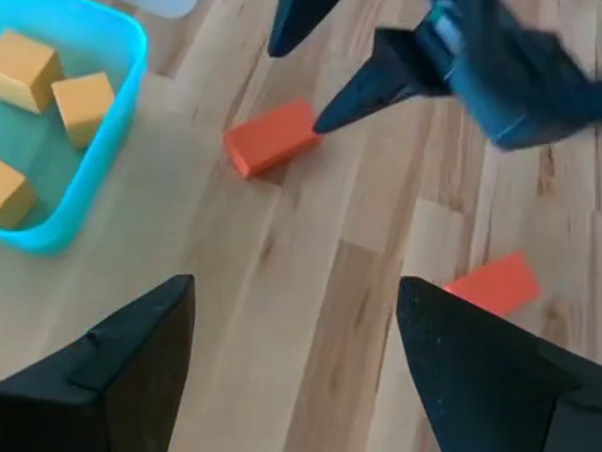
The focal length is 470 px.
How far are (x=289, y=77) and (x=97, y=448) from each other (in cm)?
30.5

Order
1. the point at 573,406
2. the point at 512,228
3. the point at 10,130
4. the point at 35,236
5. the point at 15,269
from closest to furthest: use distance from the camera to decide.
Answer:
the point at 573,406, the point at 35,236, the point at 15,269, the point at 10,130, the point at 512,228

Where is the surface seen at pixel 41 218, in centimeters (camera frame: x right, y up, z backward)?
(-14.5, 0.4, -25.0)

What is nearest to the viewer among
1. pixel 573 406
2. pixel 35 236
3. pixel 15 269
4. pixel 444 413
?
pixel 573 406

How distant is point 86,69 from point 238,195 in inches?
4.73

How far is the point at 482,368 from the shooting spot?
78mm

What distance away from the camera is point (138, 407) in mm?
66

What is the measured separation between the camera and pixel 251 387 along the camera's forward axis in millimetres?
253

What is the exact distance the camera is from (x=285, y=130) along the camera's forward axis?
11.62 inches

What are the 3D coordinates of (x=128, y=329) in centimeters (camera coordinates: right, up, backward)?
(-2.8, -1.7, -7.5)

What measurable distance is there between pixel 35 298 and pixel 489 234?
28.4cm

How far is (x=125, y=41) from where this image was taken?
0.799 feet

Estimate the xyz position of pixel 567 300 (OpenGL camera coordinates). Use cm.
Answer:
(17.7, -4.9, -32.8)

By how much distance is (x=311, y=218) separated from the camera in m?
0.30

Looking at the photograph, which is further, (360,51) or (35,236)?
(360,51)

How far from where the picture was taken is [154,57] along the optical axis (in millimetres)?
305

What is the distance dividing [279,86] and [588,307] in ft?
0.84

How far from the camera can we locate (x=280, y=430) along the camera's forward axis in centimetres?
25.0

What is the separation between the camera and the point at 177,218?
27.3 centimetres

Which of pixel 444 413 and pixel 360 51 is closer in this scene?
pixel 444 413

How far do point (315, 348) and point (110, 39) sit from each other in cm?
20.6

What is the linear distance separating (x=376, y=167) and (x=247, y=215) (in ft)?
0.32
